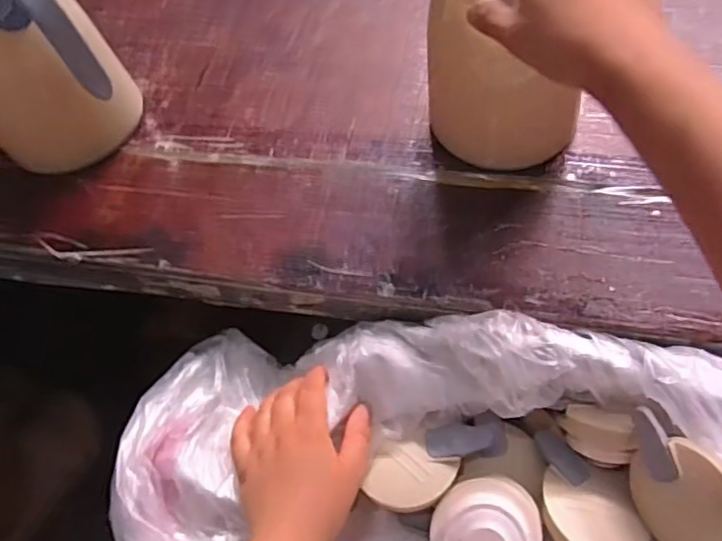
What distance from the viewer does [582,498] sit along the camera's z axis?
0.480 m

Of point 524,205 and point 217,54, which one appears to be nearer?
point 524,205

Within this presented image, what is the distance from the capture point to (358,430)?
19.37 inches

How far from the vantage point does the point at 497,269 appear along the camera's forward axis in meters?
0.506

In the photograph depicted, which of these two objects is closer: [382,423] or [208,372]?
[382,423]

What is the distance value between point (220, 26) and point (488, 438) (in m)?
0.536

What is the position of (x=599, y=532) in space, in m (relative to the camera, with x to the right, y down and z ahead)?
(0.182, 0.196, 0.464)

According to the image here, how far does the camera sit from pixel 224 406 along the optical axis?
21.57 inches

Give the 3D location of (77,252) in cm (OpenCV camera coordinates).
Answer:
(-25.4, -1.9, 57.6)

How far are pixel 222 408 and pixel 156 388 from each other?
0.057m

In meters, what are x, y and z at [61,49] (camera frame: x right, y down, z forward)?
(-0.240, -0.181, 0.501)

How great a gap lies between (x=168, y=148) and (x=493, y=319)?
370mm

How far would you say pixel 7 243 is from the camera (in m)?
0.606

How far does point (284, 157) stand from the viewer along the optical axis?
59.4 cm

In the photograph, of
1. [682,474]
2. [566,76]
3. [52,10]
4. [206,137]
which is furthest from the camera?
[206,137]

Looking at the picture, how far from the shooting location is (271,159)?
0.596m

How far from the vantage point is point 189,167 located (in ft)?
2.002

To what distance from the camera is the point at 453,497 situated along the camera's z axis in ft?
1.586

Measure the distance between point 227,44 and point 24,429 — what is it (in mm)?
704

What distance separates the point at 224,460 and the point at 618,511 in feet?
1.012

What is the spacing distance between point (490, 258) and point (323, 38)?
32.4 centimetres

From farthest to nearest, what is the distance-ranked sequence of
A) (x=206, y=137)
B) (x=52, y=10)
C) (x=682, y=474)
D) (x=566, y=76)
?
1. (x=206, y=137)
2. (x=52, y=10)
3. (x=682, y=474)
4. (x=566, y=76)

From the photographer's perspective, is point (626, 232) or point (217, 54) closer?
point (626, 232)
